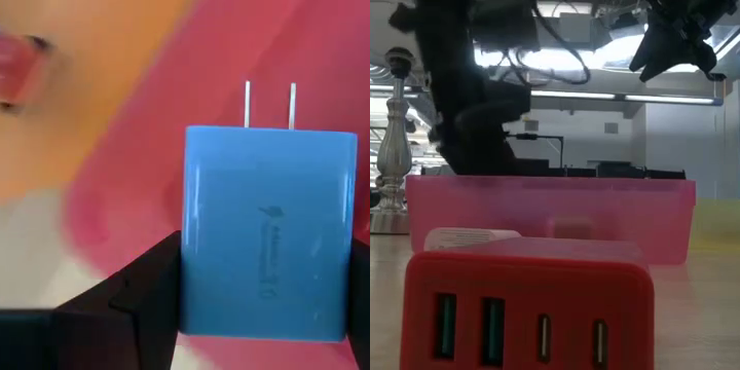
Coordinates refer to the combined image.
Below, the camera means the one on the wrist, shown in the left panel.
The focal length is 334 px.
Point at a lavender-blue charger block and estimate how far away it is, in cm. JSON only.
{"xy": [266, 231], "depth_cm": 8.5}
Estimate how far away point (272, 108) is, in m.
0.170
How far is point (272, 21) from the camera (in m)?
0.171
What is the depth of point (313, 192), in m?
0.085
